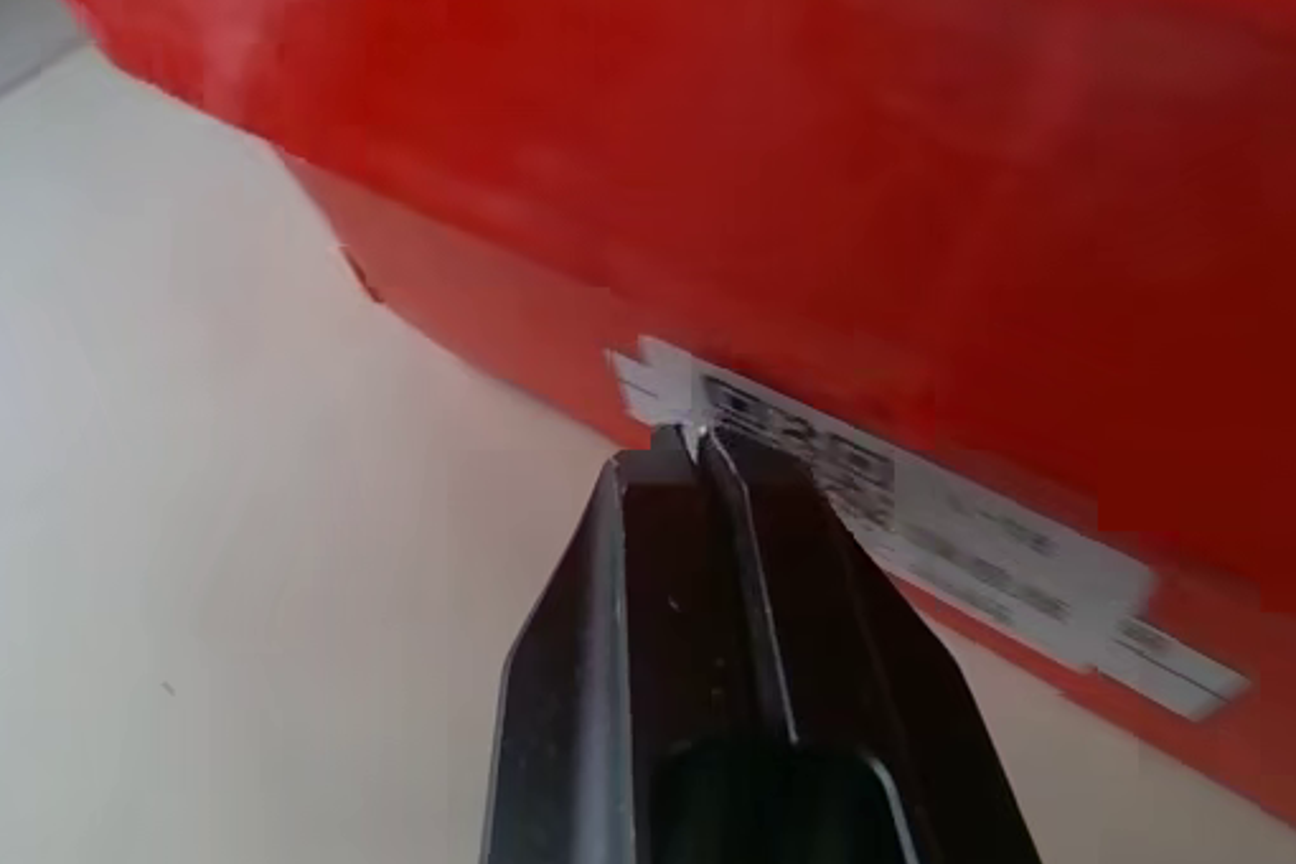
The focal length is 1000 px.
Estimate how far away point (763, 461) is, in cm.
8.9
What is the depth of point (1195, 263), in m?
0.063
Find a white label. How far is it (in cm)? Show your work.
Location: (916, 537)
Endpoints: (616, 371), (1244, 685)
Span in the image = √((1244 - 616)² + (685 - 371)²) = 702 px
Physical span ≈ 6.5 cm
Depth = focal length · physical span / span in the image = 1000 · 6.5 / 702 = 9.3 cm
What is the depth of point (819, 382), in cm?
8.1
